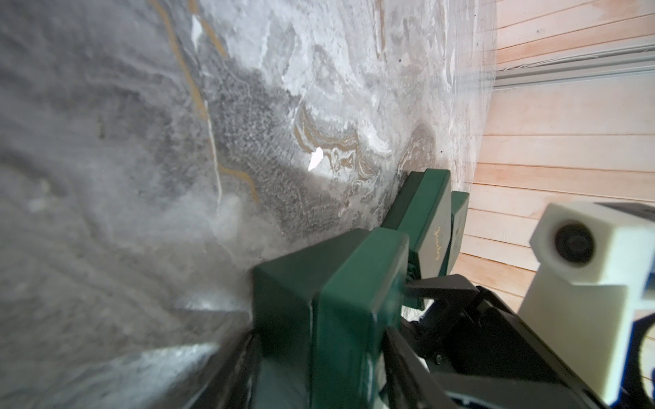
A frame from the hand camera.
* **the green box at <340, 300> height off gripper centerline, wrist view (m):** up by 0.029
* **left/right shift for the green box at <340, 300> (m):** right by 0.006
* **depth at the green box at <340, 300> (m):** 0.075
